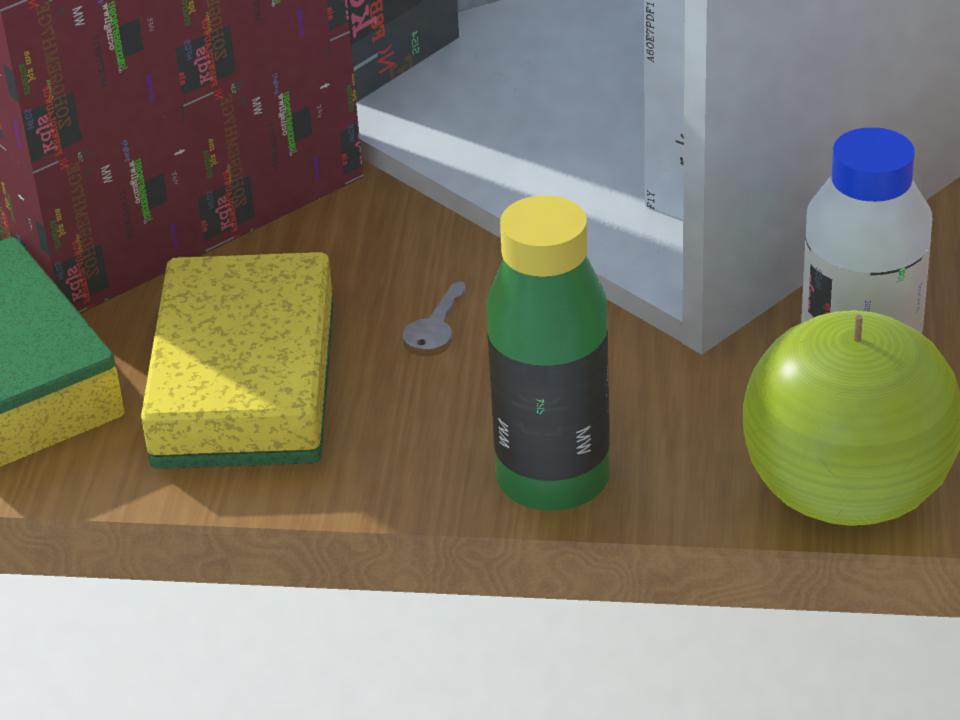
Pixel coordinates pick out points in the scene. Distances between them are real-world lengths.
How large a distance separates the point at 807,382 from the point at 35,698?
122.5 centimetres

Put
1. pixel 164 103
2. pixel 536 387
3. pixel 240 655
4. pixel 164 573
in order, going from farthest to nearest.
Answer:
pixel 240 655, pixel 164 103, pixel 164 573, pixel 536 387

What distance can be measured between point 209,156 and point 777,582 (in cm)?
30.3

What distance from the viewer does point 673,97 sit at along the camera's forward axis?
96.8 cm

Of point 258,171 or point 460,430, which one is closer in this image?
point 460,430

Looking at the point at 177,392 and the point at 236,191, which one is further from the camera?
the point at 236,191

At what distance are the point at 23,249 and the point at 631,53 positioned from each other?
0.305m

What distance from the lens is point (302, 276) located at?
0.959 metres

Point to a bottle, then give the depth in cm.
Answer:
(548, 359), 83.9 cm

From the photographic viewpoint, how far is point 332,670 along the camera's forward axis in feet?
6.362

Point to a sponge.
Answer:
(240, 361)

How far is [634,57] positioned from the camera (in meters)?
1.105

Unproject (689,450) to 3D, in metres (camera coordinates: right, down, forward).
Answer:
(0.080, 0.034, 0.908)

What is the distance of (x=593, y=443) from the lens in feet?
2.862

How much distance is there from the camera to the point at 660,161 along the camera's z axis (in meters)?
0.993

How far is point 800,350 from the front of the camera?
843mm

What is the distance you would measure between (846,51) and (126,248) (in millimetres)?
304

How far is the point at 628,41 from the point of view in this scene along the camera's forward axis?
1.117m

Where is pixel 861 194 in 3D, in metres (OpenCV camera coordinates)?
(0.141, -0.061, 0.883)
